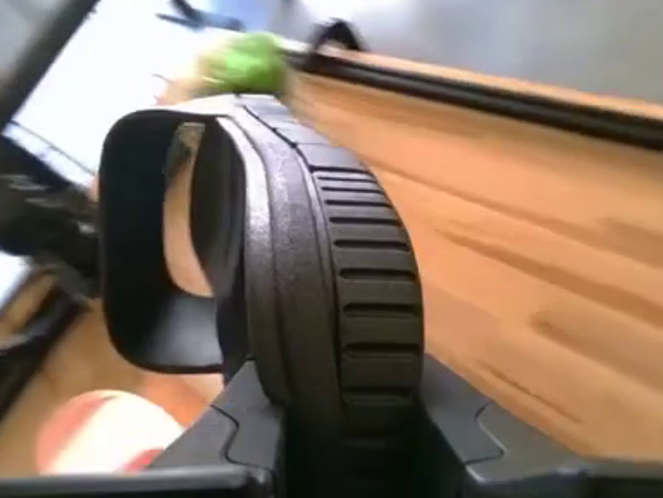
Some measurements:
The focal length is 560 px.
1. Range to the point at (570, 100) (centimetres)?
Approx. 55.0 centimetres
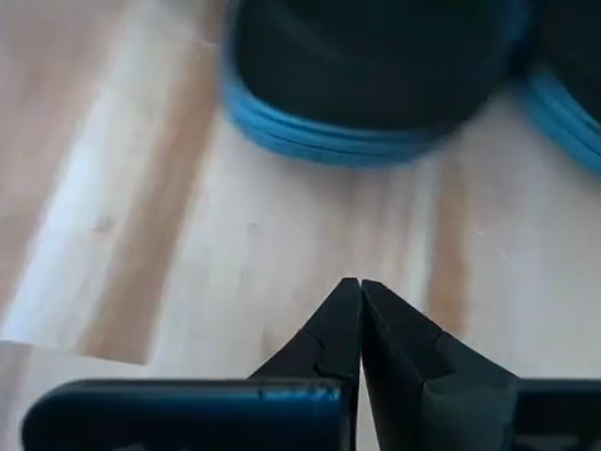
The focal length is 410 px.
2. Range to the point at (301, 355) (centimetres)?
Approx. 6.5 centimetres
